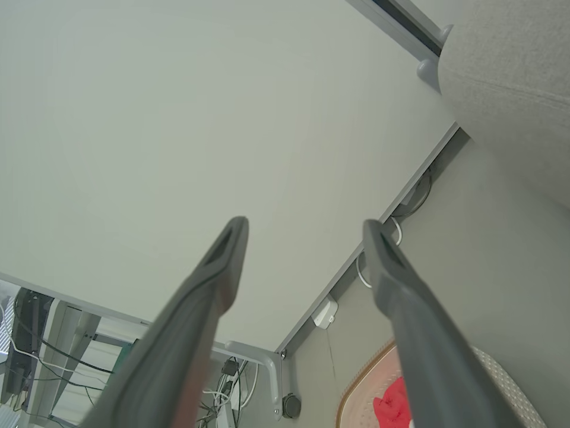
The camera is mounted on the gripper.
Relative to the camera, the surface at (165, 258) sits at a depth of 770 mm.
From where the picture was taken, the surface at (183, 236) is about 743 mm away.
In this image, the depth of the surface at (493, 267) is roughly 507 mm.
